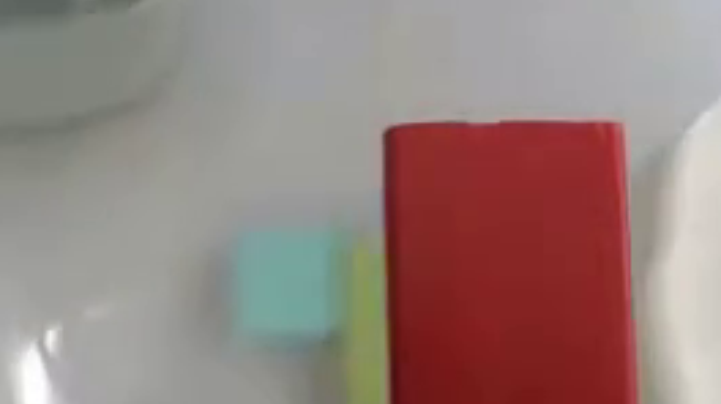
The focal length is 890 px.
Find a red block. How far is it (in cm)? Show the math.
Position in the image: (509, 372)
Edges: (391, 384), (633, 373)
Apparent size = sqrt((633 - 391)^2 + (384 - 373)^2) = 242 px
Real size: about 2.8 cm
Depth = focal length * real size / apparent size = 890 * 2.8 / 242 = 10.3 cm
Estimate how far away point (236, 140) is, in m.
0.269
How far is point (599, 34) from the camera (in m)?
0.305
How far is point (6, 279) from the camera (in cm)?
24.9
